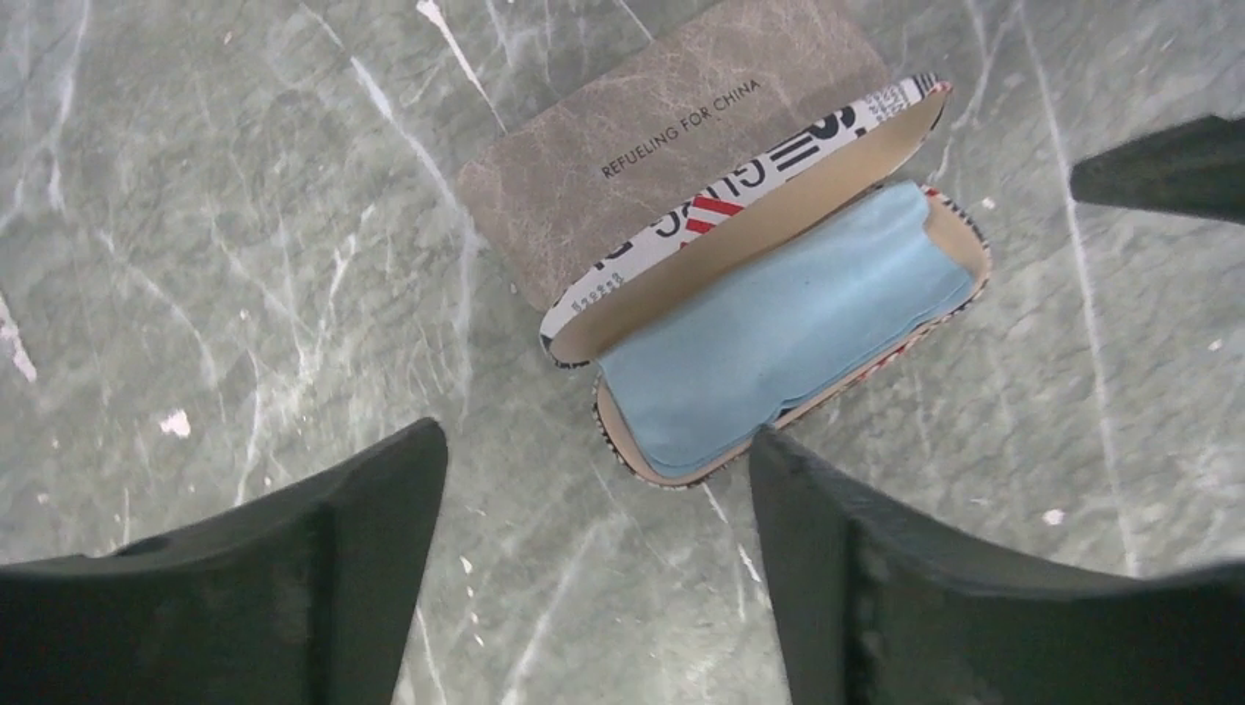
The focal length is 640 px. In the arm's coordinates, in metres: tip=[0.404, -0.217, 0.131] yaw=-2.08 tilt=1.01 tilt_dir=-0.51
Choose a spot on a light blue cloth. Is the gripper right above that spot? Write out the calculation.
Light blue cloth: at (806, 315)
Spot straight below the gripper: (604, 432)
Error right in the image ≈ 0.077 m
Error up in the image ≈ 0.046 m
Image right, in the arm's axes = (cos(yaw), sin(yaw)) = (cos(-2.08), sin(-2.08)) = (-0.487, -0.873)
Image up, in the arm's axes = (-sin(yaw), cos(yaw)) = (0.873, -0.487)
Move = error right × image right + error up × image up = 0.077 × (-0.487, -0.873) + 0.046 × (0.873, -0.487) = (0.003, -0.090) m
New position = tip + move = (0.404, -0.217) + (0.003, -0.090) = (0.407, -0.307) m
Distance to move = √(0.003² + (-0.090)²) = 0.090 m
Lined up (within 0.02 m)? 0.090 ≥ 0.02, so no
